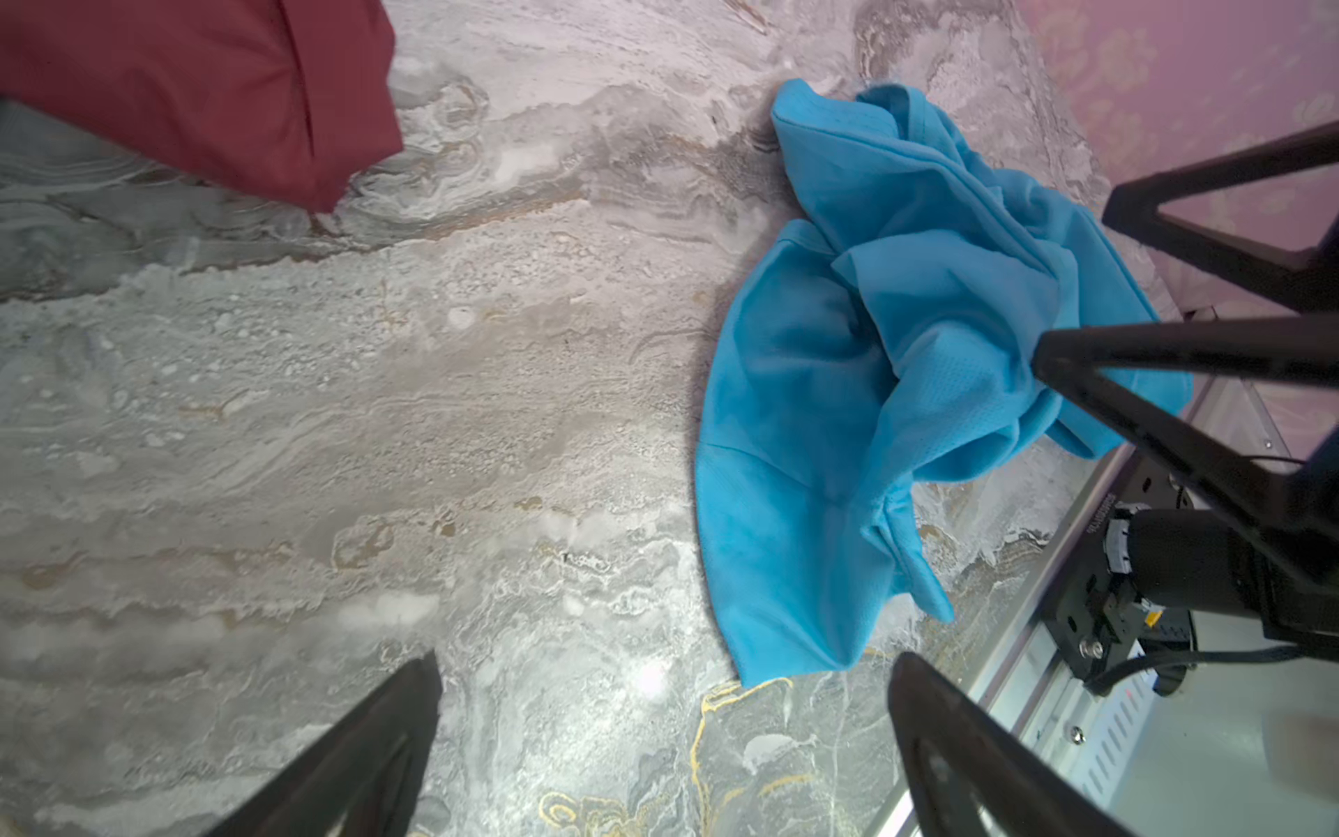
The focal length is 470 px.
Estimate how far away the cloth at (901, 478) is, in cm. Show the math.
Physical size ≈ 29.7 cm
Opposite edges: (860, 655), (977, 155)
Size in the image = √((977 - 860)² + (655 - 155)²) = 514 px
Depth = focal length × physical size / size in the image = 470 × 29.7 / 514 = 27.2 cm
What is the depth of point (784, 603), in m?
0.229
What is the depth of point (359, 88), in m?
0.162
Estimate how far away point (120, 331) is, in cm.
16.4
